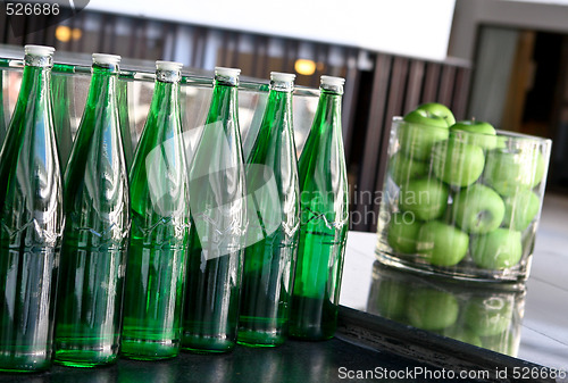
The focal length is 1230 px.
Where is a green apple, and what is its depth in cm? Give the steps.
Pixel: (514, 169)
Edges: (483, 173), (545, 166)
Size in pixels = sqrt((545 - 483)**2 + (173 - 166)**2) = 62 px
Real size ~ 8.1 cm
Distance = focal length * real size / size in pixels = 1230 * 8.1 / 62 = 160.7 cm
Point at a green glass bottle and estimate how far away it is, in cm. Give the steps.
Pixel: (93, 229)
Edges: (86, 365), (105, 56)
Size in pixels = sqrt((105 - 86)**2 + (365 - 56)**2) = 310 px
Real size ~ 27.6 cm
Distance = focal length * real size / size in pixels = 1230 * 27.6 / 310 = 109.5 cm
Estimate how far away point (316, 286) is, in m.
1.27
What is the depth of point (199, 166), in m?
1.18
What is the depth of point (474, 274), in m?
1.60
